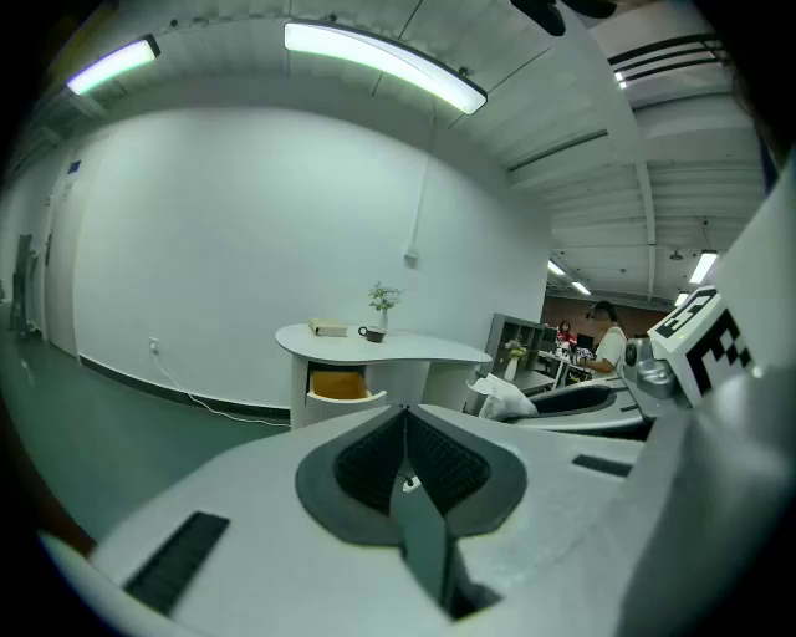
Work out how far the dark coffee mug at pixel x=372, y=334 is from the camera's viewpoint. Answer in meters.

0.943 m

